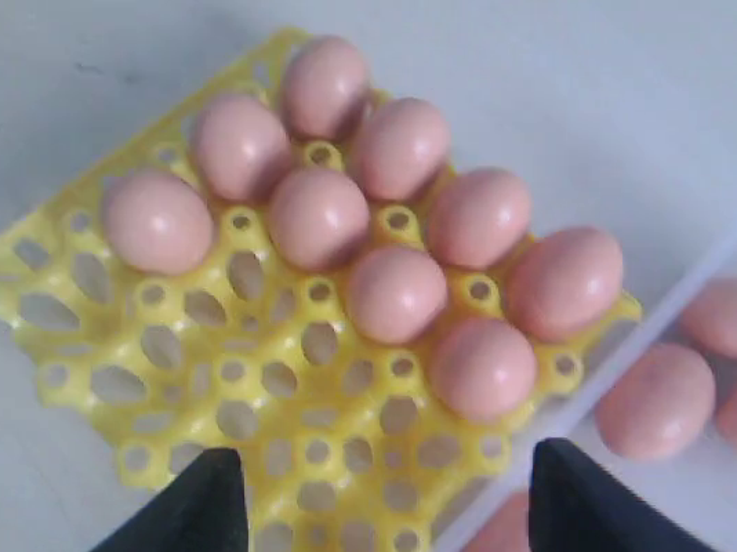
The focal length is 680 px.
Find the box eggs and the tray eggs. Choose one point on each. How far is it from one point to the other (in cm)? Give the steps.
Box eggs: pixel (656, 400), depth ≈ 27.8 cm
Tray eggs: pixel (394, 293), depth ≈ 26.2 cm
Difference in the image plane ≈ 11.6 cm
Depth difference = 27.8 - 26.2 = 1.6 cm
Distance = √(difference in the image plane² + depth difference²) = √(11.6² + 1.6²) = 11.7 cm
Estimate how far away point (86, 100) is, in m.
0.36
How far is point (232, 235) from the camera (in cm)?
28.1
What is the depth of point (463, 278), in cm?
28.6
